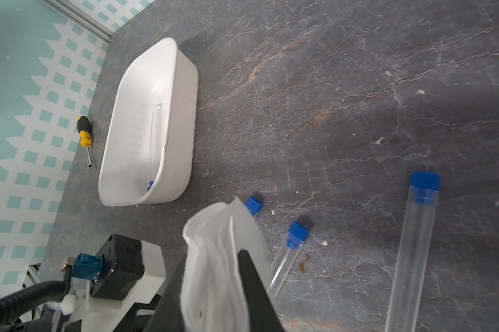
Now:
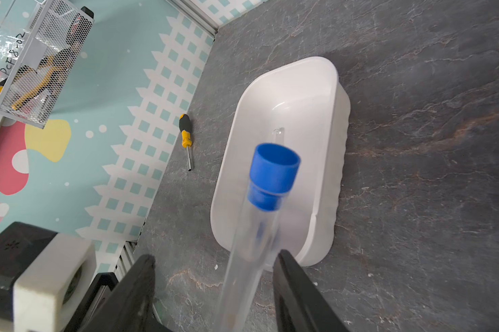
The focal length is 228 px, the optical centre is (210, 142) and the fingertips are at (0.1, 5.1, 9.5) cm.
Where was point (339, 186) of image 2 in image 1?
[193, 133]
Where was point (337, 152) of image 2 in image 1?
[185, 105]
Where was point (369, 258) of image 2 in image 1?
[212, 175]
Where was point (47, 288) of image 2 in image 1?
out of view
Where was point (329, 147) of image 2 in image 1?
[175, 99]
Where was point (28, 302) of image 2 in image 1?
out of view
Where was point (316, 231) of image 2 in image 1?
[166, 160]
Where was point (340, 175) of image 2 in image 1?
[193, 125]
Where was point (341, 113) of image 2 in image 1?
[186, 77]
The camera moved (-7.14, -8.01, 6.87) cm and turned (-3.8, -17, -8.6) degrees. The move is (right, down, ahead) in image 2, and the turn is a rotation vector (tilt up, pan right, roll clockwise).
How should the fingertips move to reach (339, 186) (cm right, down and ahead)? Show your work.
In image 1: (193, 133)
Lens distortion: small
With the camera's turn undone = (193, 133) rotated by (3.8, 17, 8.6) degrees = (264, 120)
Disparity in x = 264 − 339 = -75 px
Pixels from centre = 264 − 210 = 54 px
Depth = (focal length × move right − pixels from centre × move ahead) ÷ disparity = (228 × (-7.14) − 54 × 6.87) ÷ (-75) = (-1627.92 − 370.98) ÷ (-75) = -1998.9 ÷ (-75) = 26.7 cm
Right of the camera ≈ 15.1 cm
Down from the camera ≈ 4.8 cm
From the fingertips = (right, down, depth) − fingertips = (15.1, 4.8, 26.7) − (0.1, 5.1, 9.5) = (15.0, -0.3, 17.2) cm
If I closed now, would that point be between the fingertips? no
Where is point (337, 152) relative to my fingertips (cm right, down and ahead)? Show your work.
In image 1: (185, 105)
Lens distortion: small
With the camera's turn undone = (185, 105) rotated by (3.8, 17, 8.6) degrees = (260, 90)
Disparity in x = 260 − 337 = -77 px
Pixels from centre = 260 − 210 = 50 px
Depth = (focal length × move right − pixels from centre × move ahead) ÷ disparity = (228 × (-7.14) − 50 × 6.87) ÷ (-77) = (-1627.92 − 343.5) ÷ (-77) = -1971.42 ÷ (-77) = 25.6 cm
Right of the camera = (x − centre x) × depth ÷ focal length = (337 − 210) × 25.6 ÷ 228 = 14.3 cm
Down from the camera = (y − centre y) × depth ÷ focal length = (152 − 142) × 25.6 ÷ 228 = 1.1 cm
From the fingertips = (right, down, depth) − fingertips = (14.3, 1.1, 25.6) − (0.1, 5.1, 9.5) = (14.2, -4.0, 16.1) cm
If I closed now, would that point be between the fingertips? no
